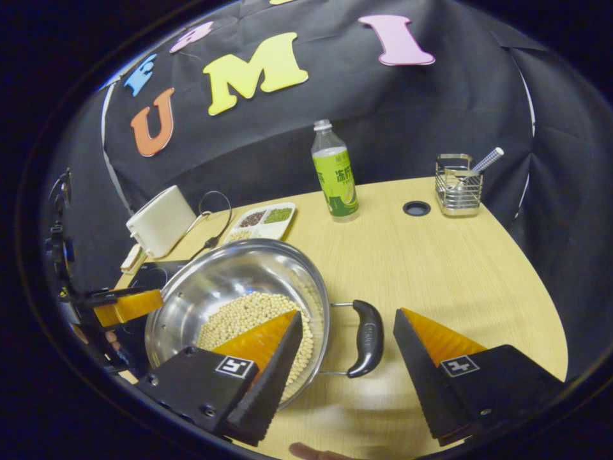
Prompt: How far does the camera sit from the pot at pixel (235, 275)? Reply in plain English.
Response: Estimated at 0.29 m.

Prompt: How far does the camera sit from the surface at (406, 110)? Reply in plain English.
Response: Estimated at 0.45 m.

Prompt: How far does the camera sit from the surface at (198, 344)? Reply in plain English.
Response: Estimated at 0.22 m.

Prompt: How far does the camera sit from the surface at (457, 305)? Reply in plain English.
Response: Estimated at 0.17 m.

